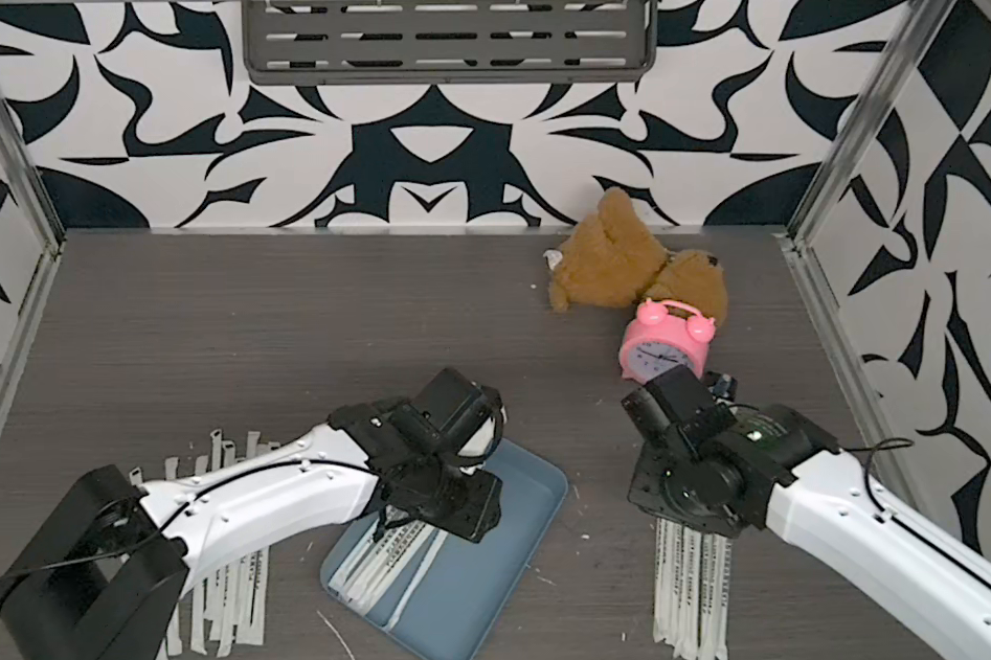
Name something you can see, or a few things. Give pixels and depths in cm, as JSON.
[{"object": "brown teddy bear", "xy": [613, 259], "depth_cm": 107.6}]
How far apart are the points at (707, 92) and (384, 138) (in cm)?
45.5
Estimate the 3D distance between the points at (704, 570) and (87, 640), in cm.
69.4
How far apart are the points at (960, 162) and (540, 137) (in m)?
0.511
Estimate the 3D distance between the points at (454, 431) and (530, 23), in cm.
57.4
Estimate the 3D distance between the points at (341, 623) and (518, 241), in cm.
65.0
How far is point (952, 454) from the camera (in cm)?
95.6
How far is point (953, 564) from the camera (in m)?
0.476
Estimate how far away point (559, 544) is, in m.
0.927
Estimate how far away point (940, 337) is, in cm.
97.3
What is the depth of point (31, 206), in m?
1.188
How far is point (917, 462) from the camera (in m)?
1.032
